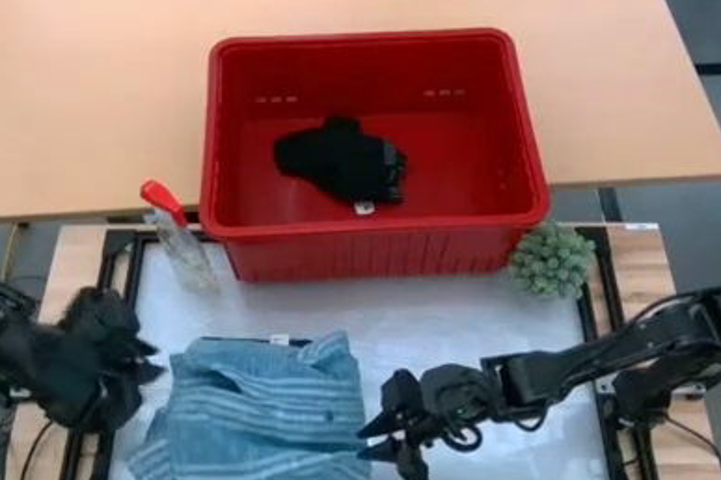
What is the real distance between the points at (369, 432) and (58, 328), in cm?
43.7
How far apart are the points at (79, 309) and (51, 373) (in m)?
0.182
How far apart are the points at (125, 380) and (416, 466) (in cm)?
36.2
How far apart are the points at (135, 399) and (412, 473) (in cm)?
34.2
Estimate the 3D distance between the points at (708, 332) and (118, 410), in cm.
69.1
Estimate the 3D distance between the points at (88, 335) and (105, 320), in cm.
2.5
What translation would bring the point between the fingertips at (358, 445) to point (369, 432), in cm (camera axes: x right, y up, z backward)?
1.6, 1.7, -1.1
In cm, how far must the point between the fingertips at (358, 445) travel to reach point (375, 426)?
3.6
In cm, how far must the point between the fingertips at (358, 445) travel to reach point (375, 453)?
4.9
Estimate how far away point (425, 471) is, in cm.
75.9
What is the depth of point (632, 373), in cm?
89.6
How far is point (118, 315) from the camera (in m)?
0.660
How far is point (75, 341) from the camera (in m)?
0.579
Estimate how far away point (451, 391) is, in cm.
69.8
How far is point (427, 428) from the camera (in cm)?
78.4
